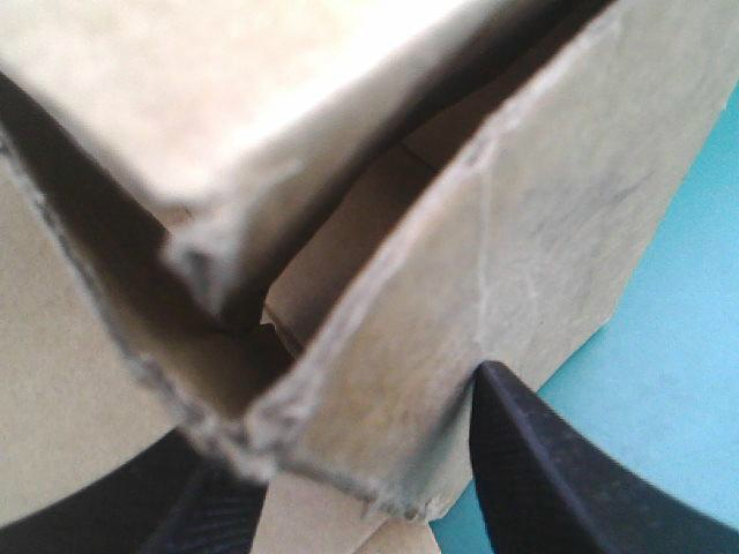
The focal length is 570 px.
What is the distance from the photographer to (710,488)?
20.0 centimetres

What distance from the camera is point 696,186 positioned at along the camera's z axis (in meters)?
0.255

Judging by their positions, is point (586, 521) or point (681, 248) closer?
point (586, 521)

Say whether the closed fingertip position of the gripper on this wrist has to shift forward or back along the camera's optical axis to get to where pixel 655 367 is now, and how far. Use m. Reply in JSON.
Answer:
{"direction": "forward", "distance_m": 0.099}

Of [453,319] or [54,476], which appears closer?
[453,319]

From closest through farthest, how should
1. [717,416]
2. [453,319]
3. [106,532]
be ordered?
[106,532], [453,319], [717,416]

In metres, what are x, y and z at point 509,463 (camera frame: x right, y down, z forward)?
(0.023, 0.035, 0.094)

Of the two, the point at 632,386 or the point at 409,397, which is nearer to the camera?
the point at 409,397

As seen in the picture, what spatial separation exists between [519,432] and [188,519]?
5.0cm

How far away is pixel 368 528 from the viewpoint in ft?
0.678

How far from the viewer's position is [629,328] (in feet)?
0.755

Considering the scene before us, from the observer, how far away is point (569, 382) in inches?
8.82

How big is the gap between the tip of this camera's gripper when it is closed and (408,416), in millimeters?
24

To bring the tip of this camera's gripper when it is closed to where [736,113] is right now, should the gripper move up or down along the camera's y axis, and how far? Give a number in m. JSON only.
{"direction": "up", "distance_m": 0.096}

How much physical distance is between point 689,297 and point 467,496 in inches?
4.72

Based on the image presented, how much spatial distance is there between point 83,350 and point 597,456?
236 millimetres

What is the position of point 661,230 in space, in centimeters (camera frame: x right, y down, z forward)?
(12.6, -0.9, 24.8)

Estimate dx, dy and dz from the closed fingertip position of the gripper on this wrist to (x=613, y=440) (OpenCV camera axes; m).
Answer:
(0.089, 0.038, 0.090)

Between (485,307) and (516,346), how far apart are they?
0.125 feet

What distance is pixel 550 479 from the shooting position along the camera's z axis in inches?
3.04

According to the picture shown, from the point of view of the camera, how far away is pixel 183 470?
77mm

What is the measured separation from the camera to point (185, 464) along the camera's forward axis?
7.8 centimetres

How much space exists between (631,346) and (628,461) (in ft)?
0.143

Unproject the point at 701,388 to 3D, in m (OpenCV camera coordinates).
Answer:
(0.125, 0.052, 0.216)

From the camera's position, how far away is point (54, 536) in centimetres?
6.0

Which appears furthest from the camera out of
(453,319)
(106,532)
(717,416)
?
(717,416)
